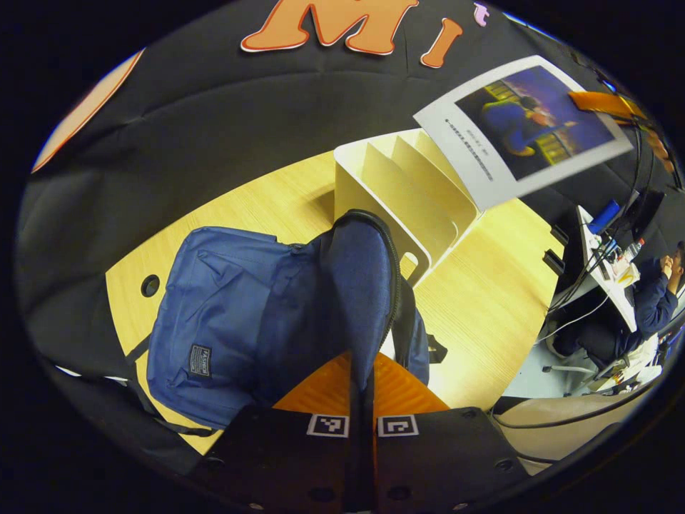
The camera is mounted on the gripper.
the white bookshelf at pixel (399, 193) z distance from camera (m) = 0.378
the blue schoolbag at pixel (242, 321) depth (m) = 0.275
point (291, 220) vs point (389, 137) closest = point (389, 137)
